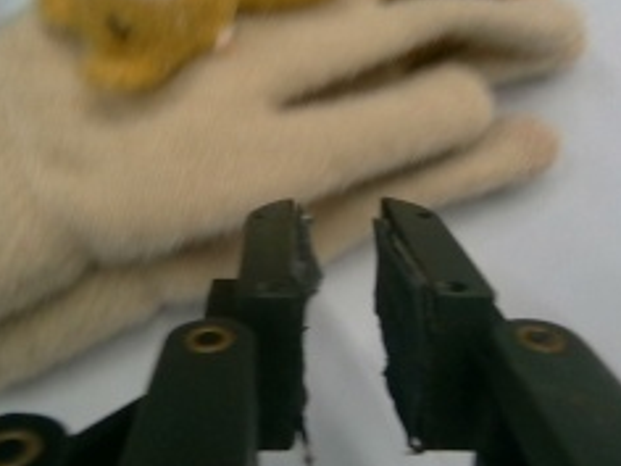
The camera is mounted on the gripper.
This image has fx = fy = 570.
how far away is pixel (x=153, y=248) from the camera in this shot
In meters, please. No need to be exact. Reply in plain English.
In camera coordinates, pixel (x=153, y=248) has a depth of 0.13 meters.

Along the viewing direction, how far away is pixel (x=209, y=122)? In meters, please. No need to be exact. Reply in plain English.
In camera coordinates, pixel (x=209, y=122) has a depth of 0.13 meters.

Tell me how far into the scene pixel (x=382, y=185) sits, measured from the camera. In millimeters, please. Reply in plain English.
Pixel (x=382, y=185) is at a depth of 145 millimeters.

